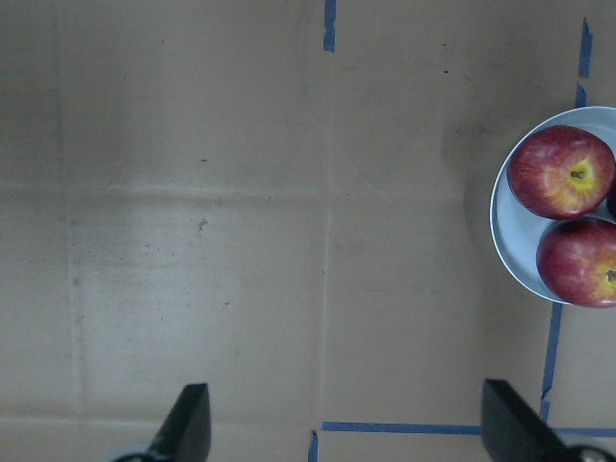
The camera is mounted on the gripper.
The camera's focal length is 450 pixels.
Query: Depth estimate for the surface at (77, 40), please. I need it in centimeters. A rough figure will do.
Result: I'd say 40 centimeters.
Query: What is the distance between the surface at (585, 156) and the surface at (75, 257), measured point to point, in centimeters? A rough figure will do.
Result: Just about 46 centimeters.
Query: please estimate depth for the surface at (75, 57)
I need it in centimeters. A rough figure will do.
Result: Somewhere near 41 centimeters.
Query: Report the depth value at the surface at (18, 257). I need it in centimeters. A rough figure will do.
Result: 44 centimeters from the camera.
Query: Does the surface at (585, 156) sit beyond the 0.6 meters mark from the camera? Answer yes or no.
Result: No
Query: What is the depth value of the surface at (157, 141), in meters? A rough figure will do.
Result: Roughly 0.42 meters from the viewpoint.
